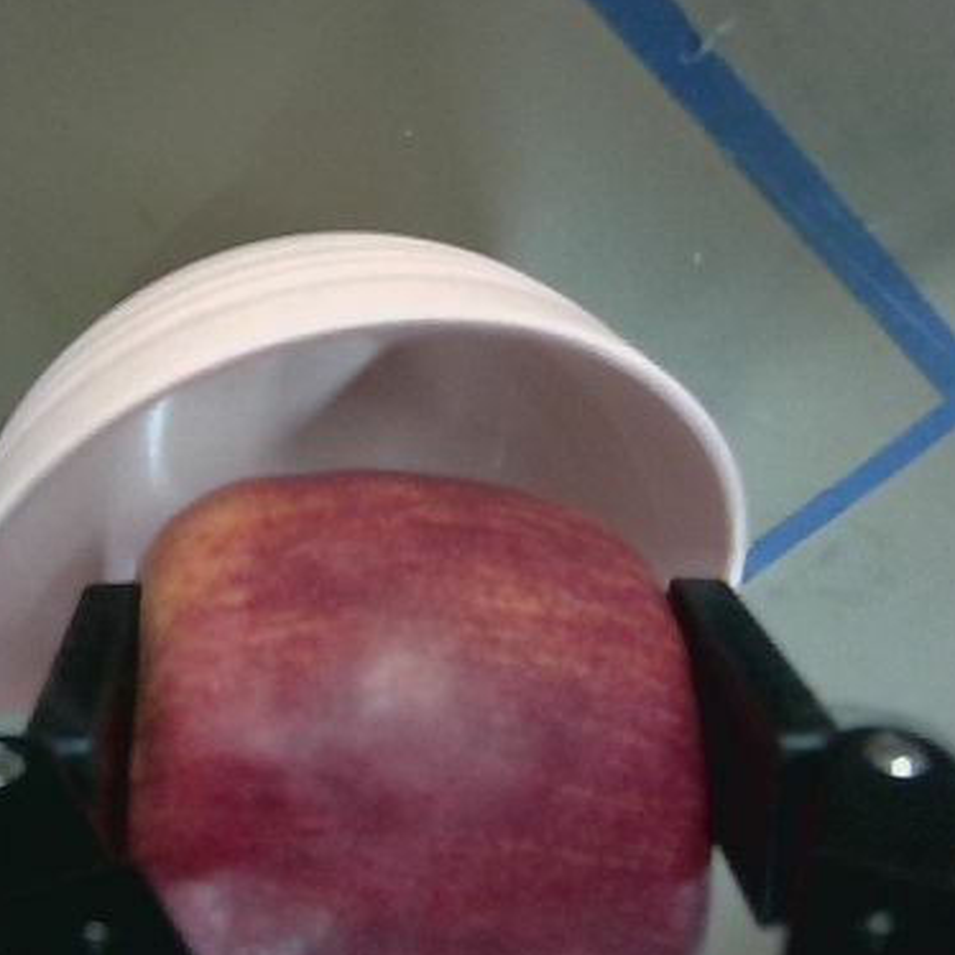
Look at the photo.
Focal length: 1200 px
Tell me the gap between the fingertips and the apple.
Answer: around 1.6 inches
